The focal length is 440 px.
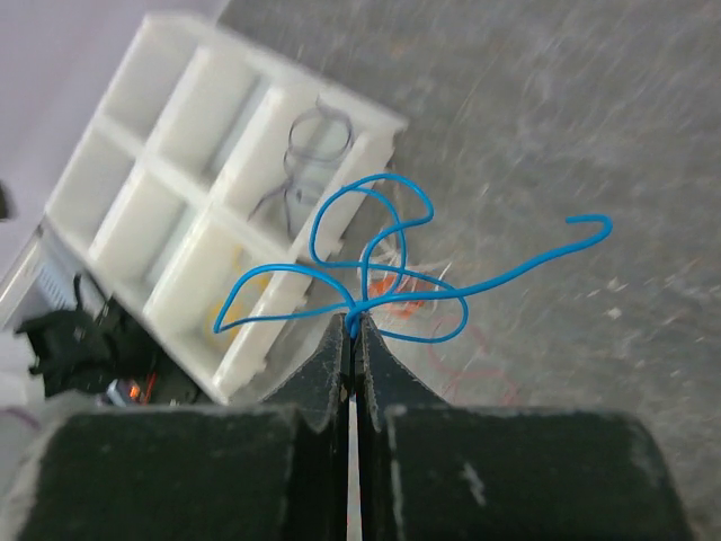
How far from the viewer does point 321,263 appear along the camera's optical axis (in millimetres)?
447

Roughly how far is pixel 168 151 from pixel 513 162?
0.385 meters

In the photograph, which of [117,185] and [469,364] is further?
[117,185]

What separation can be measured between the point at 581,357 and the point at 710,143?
0.687 ft

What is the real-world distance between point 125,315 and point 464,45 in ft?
1.736

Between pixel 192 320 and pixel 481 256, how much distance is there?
0.342 m

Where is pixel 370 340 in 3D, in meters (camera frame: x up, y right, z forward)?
(-0.018, 0.003, 0.113)

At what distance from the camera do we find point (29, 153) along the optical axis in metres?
0.611

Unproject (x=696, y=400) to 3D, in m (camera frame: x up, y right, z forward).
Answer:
(-0.104, 0.271, 0.349)

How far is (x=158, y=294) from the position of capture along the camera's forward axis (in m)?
0.472

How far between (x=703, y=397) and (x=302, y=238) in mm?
360

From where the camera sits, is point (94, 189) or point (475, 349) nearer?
point (475, 349)

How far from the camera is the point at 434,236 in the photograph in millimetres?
447

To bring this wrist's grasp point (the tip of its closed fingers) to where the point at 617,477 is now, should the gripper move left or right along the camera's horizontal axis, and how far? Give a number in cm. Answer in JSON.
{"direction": "right", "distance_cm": 2.1}

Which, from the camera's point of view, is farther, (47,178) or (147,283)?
(47,178)

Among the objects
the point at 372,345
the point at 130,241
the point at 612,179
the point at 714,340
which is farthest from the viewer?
the point at 130,241

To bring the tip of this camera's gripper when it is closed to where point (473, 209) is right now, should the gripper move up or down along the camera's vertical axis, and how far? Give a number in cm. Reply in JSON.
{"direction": "up", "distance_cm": 7.9}

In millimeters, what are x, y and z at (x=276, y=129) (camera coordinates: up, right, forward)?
(148, -86, 459)

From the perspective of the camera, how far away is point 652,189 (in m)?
0.378

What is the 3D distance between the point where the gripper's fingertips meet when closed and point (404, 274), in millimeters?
303

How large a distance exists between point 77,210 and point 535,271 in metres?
0.580

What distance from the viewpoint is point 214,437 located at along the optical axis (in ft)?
0.107

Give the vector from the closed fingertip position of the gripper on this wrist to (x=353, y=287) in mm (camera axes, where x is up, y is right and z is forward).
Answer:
(0, -4, 325)

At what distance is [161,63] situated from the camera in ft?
1.878

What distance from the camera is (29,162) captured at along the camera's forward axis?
61.9 cm

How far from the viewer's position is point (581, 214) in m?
0.397

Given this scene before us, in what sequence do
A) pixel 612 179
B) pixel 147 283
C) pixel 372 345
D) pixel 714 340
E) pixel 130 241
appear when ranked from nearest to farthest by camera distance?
pixel 372 345, pixel 714 340, pixel 612 179, pixel 130 241, pixel 147 283
